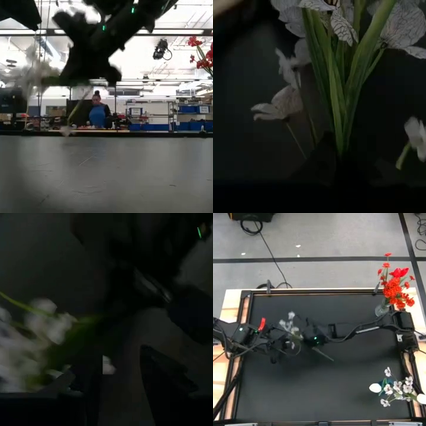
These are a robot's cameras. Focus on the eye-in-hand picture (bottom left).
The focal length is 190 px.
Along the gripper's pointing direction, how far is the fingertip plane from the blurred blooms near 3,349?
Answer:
~183 millimeters
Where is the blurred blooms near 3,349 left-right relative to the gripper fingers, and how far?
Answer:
179 millimeters left
